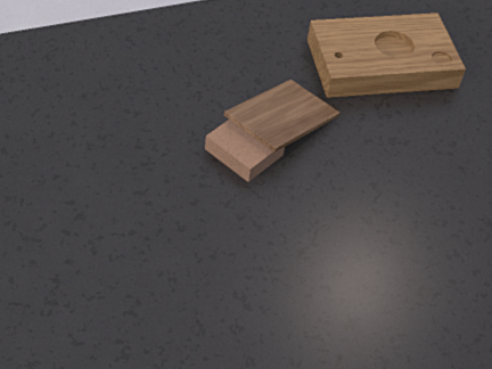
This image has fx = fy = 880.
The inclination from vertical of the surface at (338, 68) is 90 deg.
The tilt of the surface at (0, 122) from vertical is 90 deg.
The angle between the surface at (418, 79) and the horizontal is 90 deg.
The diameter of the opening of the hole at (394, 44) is 5.1 cm.
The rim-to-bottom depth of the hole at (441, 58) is 0.4 cm.
